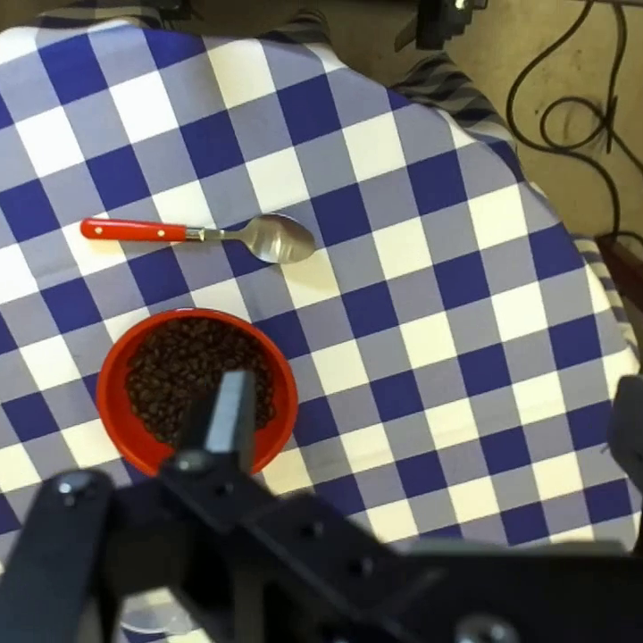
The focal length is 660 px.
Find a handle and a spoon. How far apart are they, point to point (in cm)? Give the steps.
Handle: pixel (97, 229), depth ~ 53.1 cm
Spoon: pixel (276, 237), depth ~ 52.4 cm
Gap across the image ~ 14.5 cm
Depth gap = 53.1 - 52.4 = 0.7 cm
Straight-line distance = sqrt(gap across the image**2 + depth gap**2) = sqrt(14.5**2 + 0.7**2) = 14.5 cm
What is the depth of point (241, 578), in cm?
9.7
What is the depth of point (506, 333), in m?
0.577
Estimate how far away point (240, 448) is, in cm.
12.3
